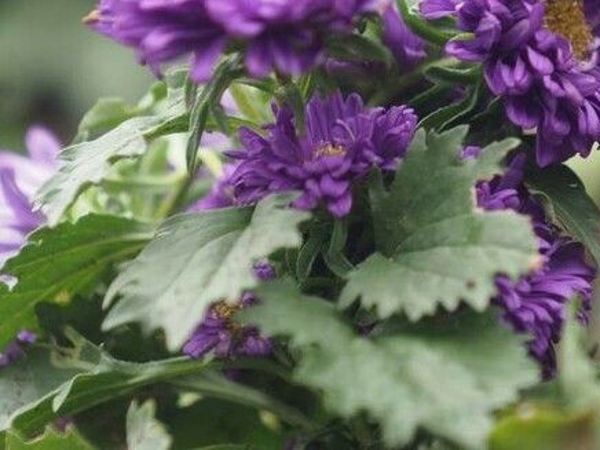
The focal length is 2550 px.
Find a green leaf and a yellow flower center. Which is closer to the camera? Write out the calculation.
Green leaf: pixel (402, 365), depth ≈ 45.2 cm
Yellow flower center: pixel (566, 15), depth ≈ 51.1 cm
Depths: 45.2 < 51.1
Closer: green leaf
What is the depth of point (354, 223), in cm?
49.4
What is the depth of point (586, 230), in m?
0.491
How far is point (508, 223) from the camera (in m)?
0.458
